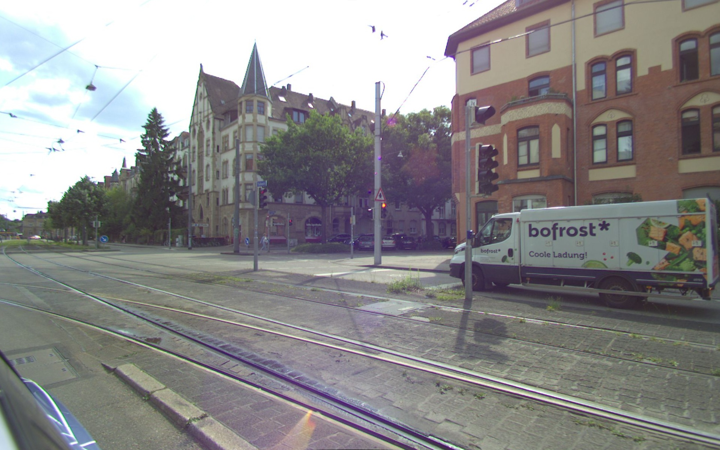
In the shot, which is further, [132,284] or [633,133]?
[633,133]

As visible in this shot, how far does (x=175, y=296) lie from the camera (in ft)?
33.9

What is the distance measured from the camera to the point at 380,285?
1193 centimetres

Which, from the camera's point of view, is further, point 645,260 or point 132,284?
point 132,284

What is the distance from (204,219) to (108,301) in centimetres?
4601

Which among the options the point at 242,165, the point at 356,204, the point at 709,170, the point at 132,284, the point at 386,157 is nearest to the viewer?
the point at 132,284

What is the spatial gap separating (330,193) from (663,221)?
28.3 meters

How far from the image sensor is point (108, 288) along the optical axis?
12.1m

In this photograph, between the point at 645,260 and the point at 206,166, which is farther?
the point at 206,166

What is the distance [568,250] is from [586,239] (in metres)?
0.47

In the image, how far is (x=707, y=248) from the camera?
706 cm

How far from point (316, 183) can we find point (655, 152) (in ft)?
77.9

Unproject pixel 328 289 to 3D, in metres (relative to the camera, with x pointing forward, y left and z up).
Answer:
(10.96, 0.76, -1.88)

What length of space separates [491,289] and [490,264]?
0.69m

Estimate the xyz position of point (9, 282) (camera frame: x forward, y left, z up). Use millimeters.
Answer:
(14489, 13368, -2210)

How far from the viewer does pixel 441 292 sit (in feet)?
34.8

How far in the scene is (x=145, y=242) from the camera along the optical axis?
192 ft

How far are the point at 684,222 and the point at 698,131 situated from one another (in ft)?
62.7

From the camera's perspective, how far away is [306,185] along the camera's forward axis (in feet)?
102

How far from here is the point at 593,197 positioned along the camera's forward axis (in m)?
20.0

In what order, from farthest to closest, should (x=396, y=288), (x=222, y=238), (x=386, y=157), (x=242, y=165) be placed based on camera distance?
(x=222, y=238) → (x=242, y=165) → (x=386, y=157) → (x=396, y=288)

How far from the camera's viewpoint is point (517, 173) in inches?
814

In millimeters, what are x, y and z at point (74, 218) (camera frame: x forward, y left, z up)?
(50215, 37623, 706)
